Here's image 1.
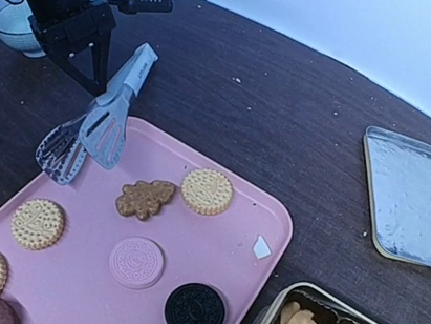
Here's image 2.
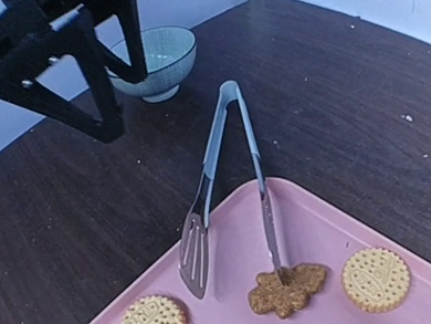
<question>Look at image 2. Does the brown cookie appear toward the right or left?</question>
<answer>right</answer>
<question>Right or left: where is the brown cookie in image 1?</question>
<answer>left</answer>
